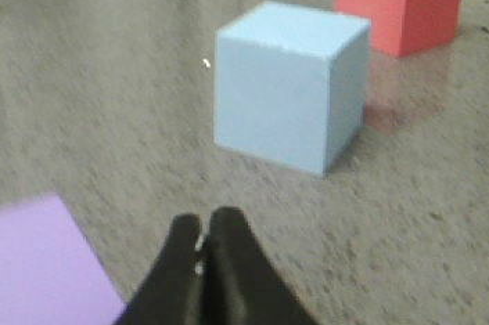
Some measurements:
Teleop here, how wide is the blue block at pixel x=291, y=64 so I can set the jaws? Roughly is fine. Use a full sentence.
The estimated width of the blue block at pixel x=291, y=64 is 0.08 m.

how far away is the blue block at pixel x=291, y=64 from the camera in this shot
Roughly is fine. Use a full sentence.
From the viewpoint of this photo, the blue block at pixel x=291, y=64 is 0.32 m away.

